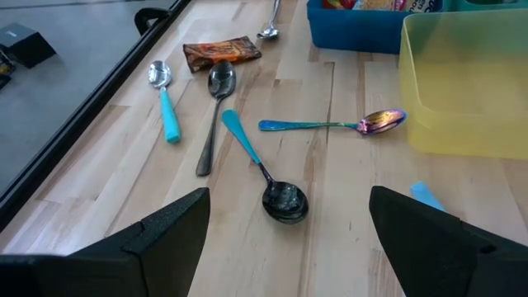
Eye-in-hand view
Which gripper side, right or left, should face away from the crinkled brown snack wrapper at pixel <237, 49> for a sideways push, as the camera sees it?
Answer:
Right.
Turning the image 90 degrees counterclockwise, in which half would the yellow bin at pixel <464, 52> land, top or bottom?
Answer:
Top.
Imagine arms parked at each side of the frame. Which arm, left or right, would need to stretch less to reach the yellow bin at pixel <464, 52>?
Answer:
Right.
Would a rule saying the gripper must be to the left of the turquoise handle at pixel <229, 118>, in the camera's view, be satisfied?
Answer:
No.
If you convert top-origin pixel y to y-up coordinates using y' = height - y, which has the smaller y', the turquoise handle or the crinkled brown snack wrapper?
Answer:
The turquoise handle.
